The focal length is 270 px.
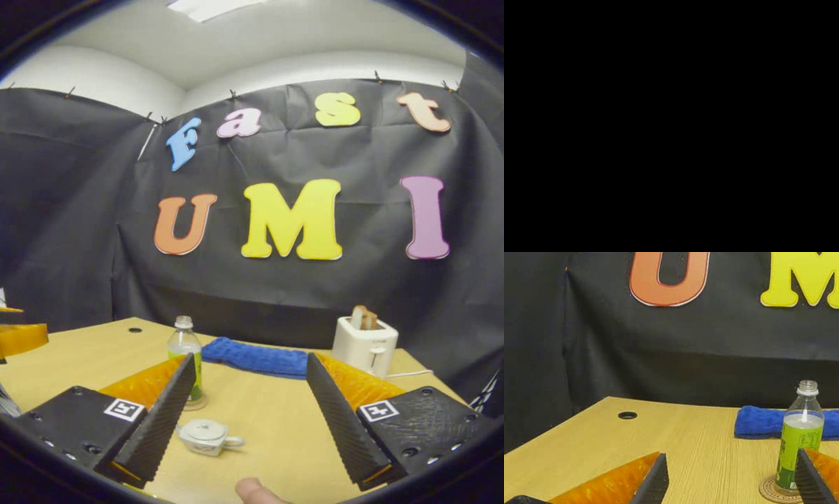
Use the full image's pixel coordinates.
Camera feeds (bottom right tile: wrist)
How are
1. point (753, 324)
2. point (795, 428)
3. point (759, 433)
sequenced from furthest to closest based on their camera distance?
point (753, 324)
point (759, 433)
point (795, 428)

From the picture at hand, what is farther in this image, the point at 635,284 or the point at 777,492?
the point at 635,284

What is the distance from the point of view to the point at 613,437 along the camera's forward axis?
1.887 ft

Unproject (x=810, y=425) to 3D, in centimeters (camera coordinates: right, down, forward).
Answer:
(17.3, 7.4, 29.8)

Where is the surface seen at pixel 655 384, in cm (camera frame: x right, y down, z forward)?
(-4.9, 2.5, 83.1)

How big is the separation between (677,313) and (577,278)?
0.393 metres

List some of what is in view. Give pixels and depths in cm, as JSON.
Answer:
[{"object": "round coaster", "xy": [779, 491], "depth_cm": 34.6}]

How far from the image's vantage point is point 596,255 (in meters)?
0.787

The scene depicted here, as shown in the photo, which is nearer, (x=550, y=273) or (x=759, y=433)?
(x=759, y=433)

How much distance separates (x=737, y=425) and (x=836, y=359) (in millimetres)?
349

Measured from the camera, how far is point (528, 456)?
44.9cm

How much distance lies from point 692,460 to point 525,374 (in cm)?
61.6

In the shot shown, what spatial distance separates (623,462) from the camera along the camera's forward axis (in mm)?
471

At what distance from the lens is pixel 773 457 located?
470 mm

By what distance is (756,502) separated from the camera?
34.0 centimetres

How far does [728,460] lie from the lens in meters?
0.475

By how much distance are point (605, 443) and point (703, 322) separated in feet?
1.479

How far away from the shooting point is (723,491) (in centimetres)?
37.8
